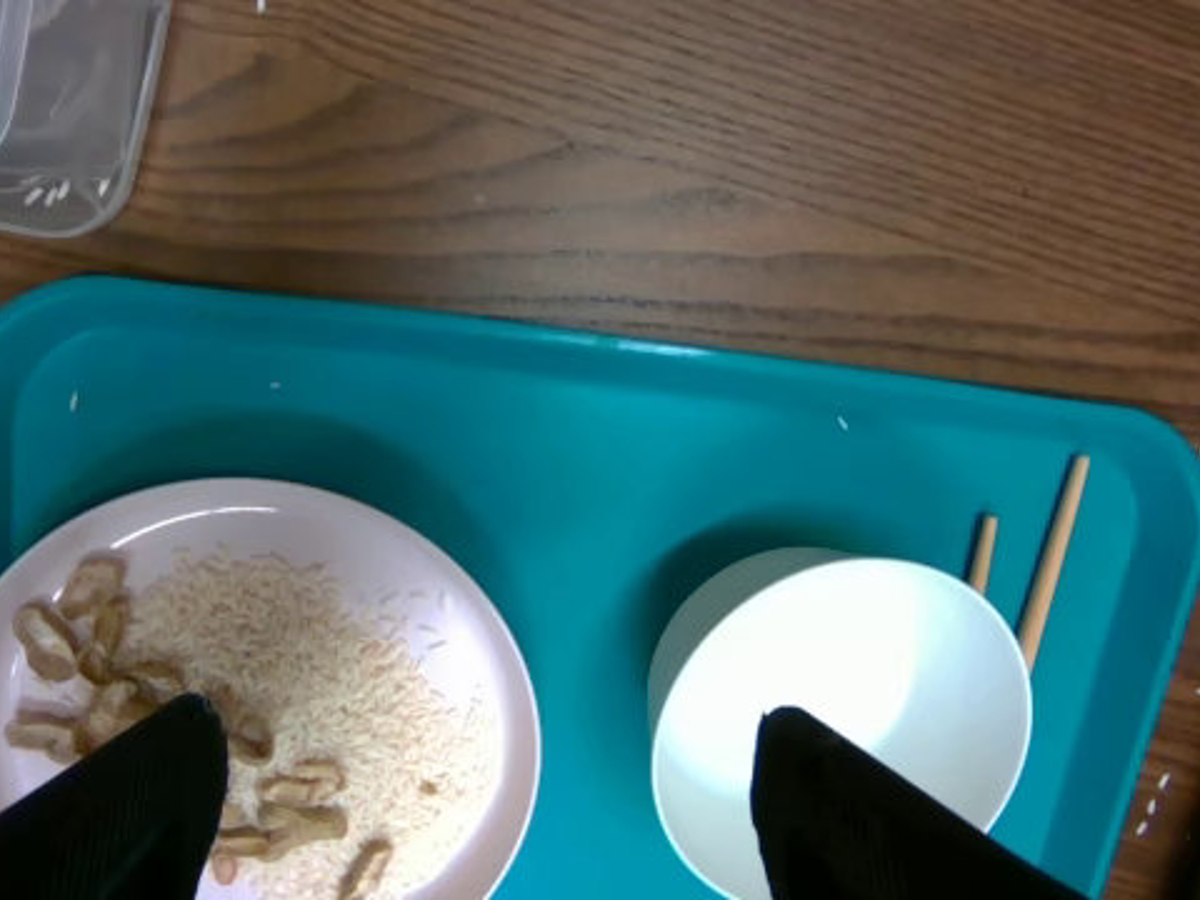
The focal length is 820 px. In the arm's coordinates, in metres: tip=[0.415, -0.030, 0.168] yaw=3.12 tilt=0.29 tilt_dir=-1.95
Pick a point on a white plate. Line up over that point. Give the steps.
White plate: at (258, 516)
Where the gripper would land: (436, 458)
Gap right in the image ≈ -0.057 m
Gap up in the image ≈ -0.016 m
Image right, in the arm's axes = (cos(yaw), sin(yaw)) = (cos(3.12), sin(3.12)) = (-1.000, 0.022)
Image up, in the arm's axes = (-sin(yaw), cos(yaw)) = (-0.022, -1.000)
Move = gap right × image right + gap up × image up = -0.057 × (-1.000, 0.022) + (-0.016) × (-0.022, -1.000) = (0.057, 0.015) m
New position = tip + move = (0.415, -0.030) + (0.057, 0.015) = (0.472, -0.015) m
Distance to move = √(0.057² + 0.015²) = 0.059 m
Already lined up (within 0.02 m)? 0.059 ≥ 0.02, so no
